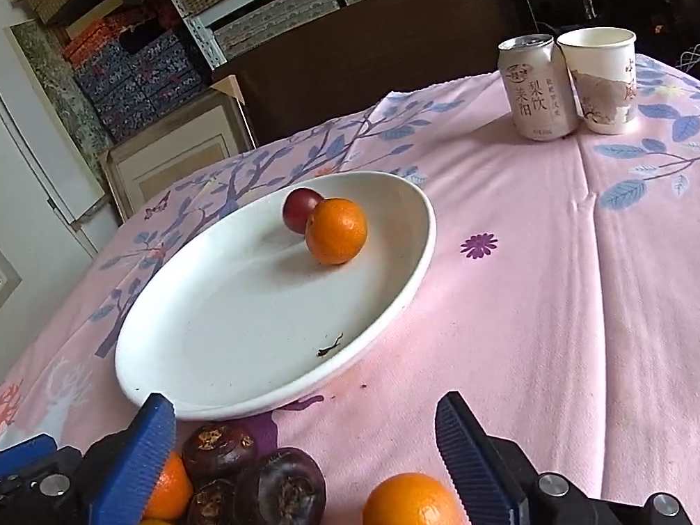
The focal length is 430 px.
Reading the image from left to right, which do you come to first, the dark chestnut at (x=278, y=493) or the paper cup at (x=600, y=56)?

The dark chestnut.

In this photo, which edge of the dark chestnut at (x=278, y=493) faces toward the paper cup at (x=600, y=56): right or left?

Right.

Which side should I shove the drink can at (x=534, y=68) from, left or right, so it slides out of the frame across the more distant side edge?

Right.

If I tell someone to run a cable straight from the camera to one object, which needs less cable, the dark chestnut at (x=278, y=493) or the drink can at (x=534, y=68)?

The dark chestnut.

Suppose you trimmed away the right half of the picture. Would most of the drink can at (x=534, y=68) remain?

No.

